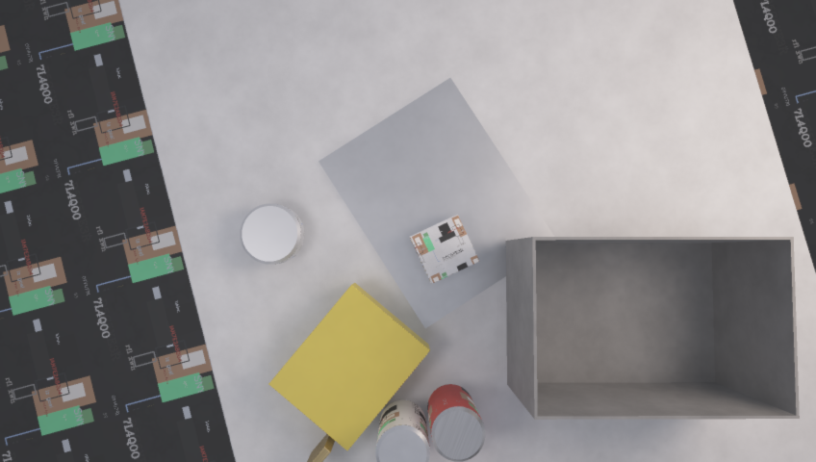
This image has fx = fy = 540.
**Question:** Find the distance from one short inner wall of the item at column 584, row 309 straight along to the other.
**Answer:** 29.3 centimeters

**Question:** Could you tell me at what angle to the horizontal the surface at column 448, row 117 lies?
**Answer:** 0°

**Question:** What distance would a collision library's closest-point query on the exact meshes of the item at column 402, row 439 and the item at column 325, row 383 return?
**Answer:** 1.0 centimeters

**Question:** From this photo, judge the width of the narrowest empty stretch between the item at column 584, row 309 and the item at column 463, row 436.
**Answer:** 5.4 centimeters

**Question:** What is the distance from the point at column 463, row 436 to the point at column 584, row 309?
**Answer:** 26.2 centimeters

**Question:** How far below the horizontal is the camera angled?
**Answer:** 87°

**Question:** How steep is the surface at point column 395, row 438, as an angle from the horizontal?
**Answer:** 0°

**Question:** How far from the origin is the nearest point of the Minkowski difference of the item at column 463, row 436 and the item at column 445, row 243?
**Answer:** 14.6 centimeters

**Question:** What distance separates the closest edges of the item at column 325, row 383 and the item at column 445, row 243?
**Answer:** 7.0 centimeters

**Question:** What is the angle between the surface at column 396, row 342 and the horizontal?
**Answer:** 0°

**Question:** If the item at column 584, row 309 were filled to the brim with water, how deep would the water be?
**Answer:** 16.0 centimeters

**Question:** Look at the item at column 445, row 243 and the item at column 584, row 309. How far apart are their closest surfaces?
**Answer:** 4.2 centimeters

